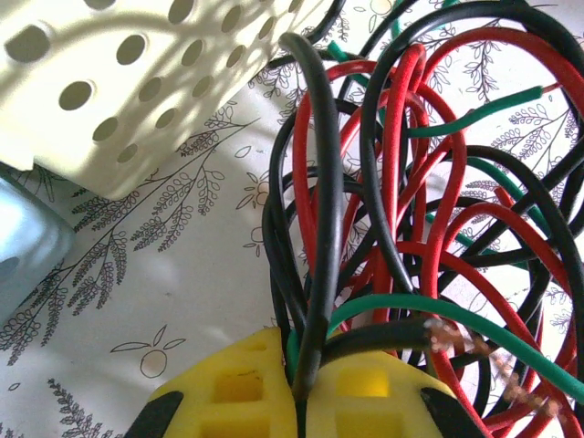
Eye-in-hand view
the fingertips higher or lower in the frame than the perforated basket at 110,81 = lower
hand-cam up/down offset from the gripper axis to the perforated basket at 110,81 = up: 2.6 inches
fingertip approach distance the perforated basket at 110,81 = 0.5 inches
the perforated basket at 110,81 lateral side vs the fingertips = left
